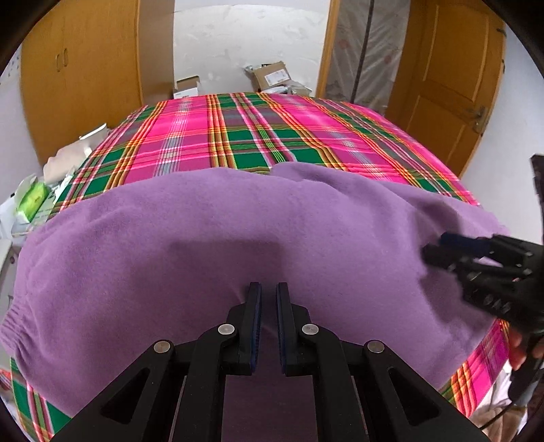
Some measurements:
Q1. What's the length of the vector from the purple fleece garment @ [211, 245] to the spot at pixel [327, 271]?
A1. 0.076 meters

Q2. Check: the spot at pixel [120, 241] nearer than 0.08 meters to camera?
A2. nope

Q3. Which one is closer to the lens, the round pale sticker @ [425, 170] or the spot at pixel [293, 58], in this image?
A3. I can't find the round pale sticker in this picture.

